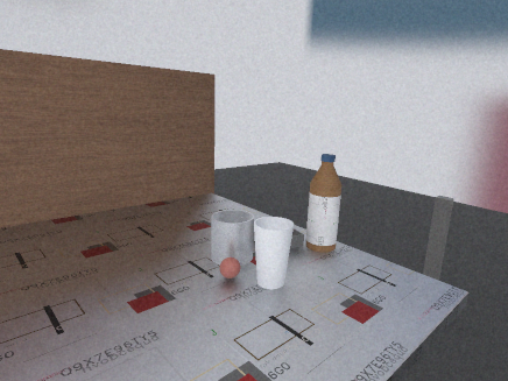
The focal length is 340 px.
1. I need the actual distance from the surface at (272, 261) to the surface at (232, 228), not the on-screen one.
About 11.4 cm
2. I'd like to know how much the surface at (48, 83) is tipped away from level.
About 90°
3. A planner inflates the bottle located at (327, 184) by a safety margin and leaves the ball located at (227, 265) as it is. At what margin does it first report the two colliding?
About 19.0 cm
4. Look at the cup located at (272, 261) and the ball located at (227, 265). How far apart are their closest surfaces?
About 3.1 cm
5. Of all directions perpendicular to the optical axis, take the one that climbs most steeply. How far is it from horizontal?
About 75°
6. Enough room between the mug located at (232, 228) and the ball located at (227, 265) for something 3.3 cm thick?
No
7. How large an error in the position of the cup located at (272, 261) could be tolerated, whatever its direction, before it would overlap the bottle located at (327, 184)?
About 13.4 cm
